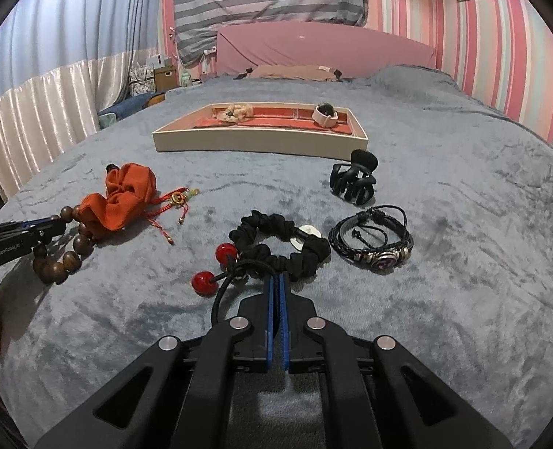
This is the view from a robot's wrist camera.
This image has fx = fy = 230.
**Quick one: depth of the spot at (213, 176)?**
24.7 centimetres

**Which one is deeper in the image, the spot at (365, 141) or the spot at (151, 67)?**
The spot at (151, 67)

**the depth at the spot at (356, 51)?**
138.4 centimetres

**For this image, determine the depth of the spot at (309, 387).**
9.3 centimetres

